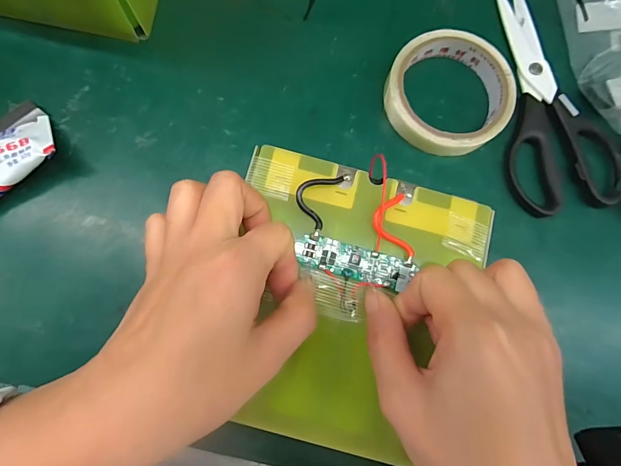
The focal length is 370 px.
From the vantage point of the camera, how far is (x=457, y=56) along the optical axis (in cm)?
29.7

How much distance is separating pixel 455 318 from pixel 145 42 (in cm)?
30.6

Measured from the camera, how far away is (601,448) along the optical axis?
0.182 metres

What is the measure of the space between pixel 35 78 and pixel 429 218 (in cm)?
30.9

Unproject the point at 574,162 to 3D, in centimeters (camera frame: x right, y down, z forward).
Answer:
(20.5, -5.5, 28.8)

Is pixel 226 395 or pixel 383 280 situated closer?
pixel 226 395

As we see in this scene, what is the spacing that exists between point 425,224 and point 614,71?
21.9 cm

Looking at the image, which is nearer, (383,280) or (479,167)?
(383,280)

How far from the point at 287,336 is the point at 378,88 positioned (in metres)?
0.215

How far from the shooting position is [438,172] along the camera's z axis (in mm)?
289

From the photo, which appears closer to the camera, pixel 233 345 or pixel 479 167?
pixel 233 345

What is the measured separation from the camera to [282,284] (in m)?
0.180

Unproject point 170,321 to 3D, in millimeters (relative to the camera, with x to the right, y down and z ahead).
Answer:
(-53, 33, 138)

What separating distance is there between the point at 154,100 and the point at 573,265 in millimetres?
350

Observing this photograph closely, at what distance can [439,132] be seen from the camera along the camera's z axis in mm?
270

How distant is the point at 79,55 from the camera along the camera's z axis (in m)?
0.285

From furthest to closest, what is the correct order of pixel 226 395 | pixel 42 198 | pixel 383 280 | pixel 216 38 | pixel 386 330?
1. pixel 216 38
2. pixel 42 198
3. pixel 383 280
4. pixel 386 330
5. pixel 226 395

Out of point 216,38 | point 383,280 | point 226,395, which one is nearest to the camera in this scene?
point 226,395

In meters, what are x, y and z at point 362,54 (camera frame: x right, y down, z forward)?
(0.041, -0.144, 0.294)

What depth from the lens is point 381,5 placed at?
11.82 inches

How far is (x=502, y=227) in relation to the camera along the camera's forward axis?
291mm

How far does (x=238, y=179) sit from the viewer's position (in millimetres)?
173
